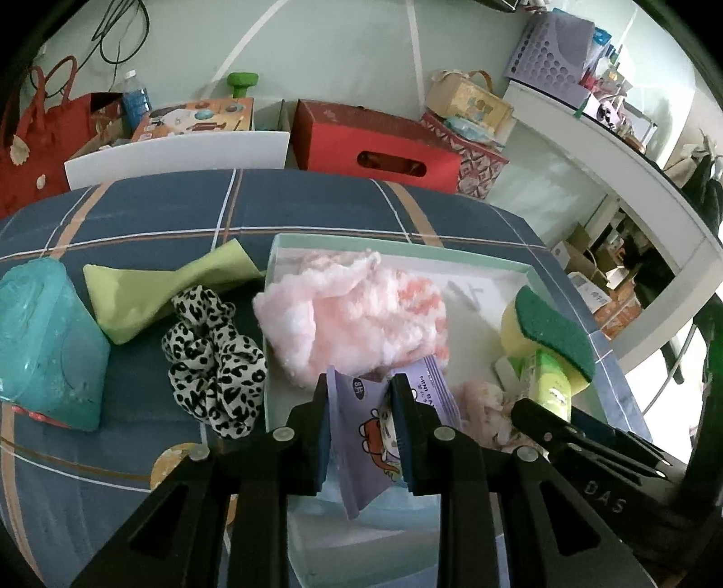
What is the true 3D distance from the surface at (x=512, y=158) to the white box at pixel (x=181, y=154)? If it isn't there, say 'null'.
Roughly 104.2 cm in a straight line.
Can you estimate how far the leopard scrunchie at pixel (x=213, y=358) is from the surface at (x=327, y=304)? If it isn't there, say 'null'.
Straight line: 7.4 cm.
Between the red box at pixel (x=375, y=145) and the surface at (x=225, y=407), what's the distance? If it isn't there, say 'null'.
48.4 cm or so.
